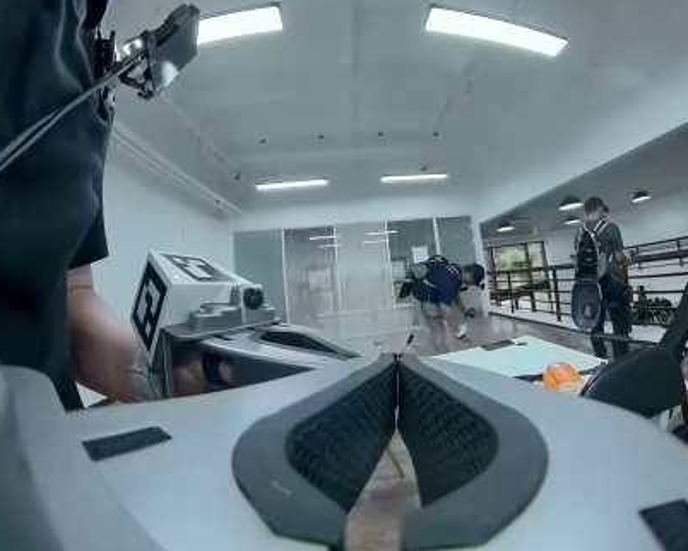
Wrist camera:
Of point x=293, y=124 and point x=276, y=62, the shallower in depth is point x=276, y=62.
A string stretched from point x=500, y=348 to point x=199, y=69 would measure 13.0 feet.
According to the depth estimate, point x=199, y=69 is 7.8 feet from the camera.
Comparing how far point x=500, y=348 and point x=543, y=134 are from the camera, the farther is point x=543, y=134.
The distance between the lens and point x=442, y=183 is 16.5 feet.
